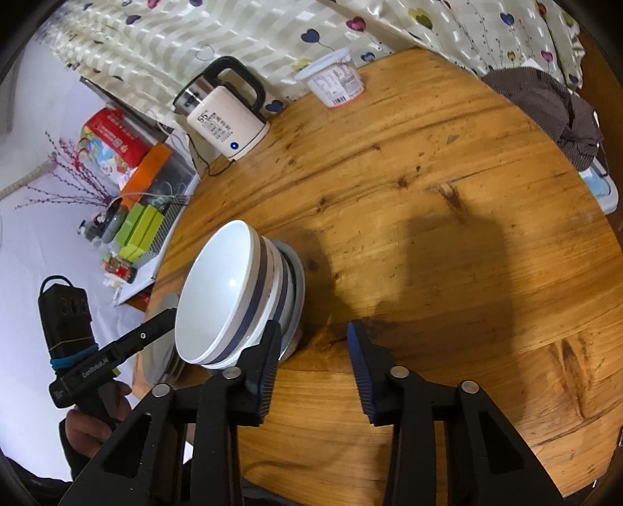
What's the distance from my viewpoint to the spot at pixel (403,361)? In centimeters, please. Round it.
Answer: 13 centimeters.
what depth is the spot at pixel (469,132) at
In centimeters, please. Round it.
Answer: 18 centimeters.
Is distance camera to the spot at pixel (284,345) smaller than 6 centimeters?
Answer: No.
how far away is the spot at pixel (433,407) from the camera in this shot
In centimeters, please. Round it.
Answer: 6 centimeters.
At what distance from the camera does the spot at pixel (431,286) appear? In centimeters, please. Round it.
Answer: 15 centimeters.
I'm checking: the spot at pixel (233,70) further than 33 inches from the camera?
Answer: No.
